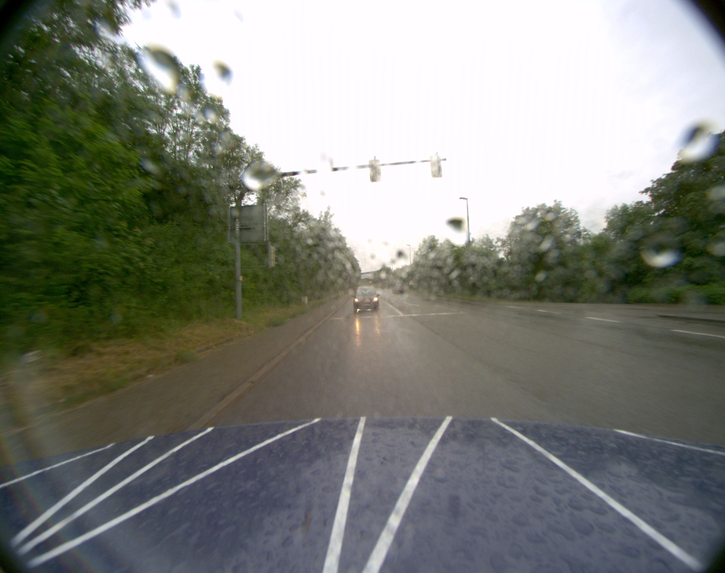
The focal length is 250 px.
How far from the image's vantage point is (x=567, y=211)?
32.0m

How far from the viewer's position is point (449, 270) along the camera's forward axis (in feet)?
98.3

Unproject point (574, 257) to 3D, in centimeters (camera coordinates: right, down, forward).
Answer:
(2275, -343, 2749)

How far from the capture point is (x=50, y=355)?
4.15 meters

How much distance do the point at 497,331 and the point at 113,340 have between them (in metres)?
10.2

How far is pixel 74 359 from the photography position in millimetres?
4411

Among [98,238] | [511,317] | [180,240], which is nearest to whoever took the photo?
[98,238]

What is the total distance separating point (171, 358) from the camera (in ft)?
18.7

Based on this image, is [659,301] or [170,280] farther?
[659,301]

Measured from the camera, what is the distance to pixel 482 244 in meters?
32.2

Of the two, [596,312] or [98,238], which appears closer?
[98,238]

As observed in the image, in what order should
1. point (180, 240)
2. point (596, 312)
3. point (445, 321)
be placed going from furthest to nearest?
point (596, 312), point (445, 321), point (180, 240)

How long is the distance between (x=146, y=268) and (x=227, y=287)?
4213 millimetres

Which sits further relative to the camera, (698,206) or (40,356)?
(698,206)

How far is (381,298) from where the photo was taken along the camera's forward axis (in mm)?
30402

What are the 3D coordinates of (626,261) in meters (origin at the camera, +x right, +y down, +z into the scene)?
(26.92, -2.82, 26.07)

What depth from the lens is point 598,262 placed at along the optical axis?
88.0ft

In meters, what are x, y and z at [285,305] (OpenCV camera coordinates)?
(-5.10, 1.08, 16.46)

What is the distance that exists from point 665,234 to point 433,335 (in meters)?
29.3

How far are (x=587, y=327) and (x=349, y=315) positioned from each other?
1065 cm

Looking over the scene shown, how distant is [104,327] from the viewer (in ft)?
16.9

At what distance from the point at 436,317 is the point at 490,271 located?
48.4 ft

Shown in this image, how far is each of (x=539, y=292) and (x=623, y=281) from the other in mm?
12625
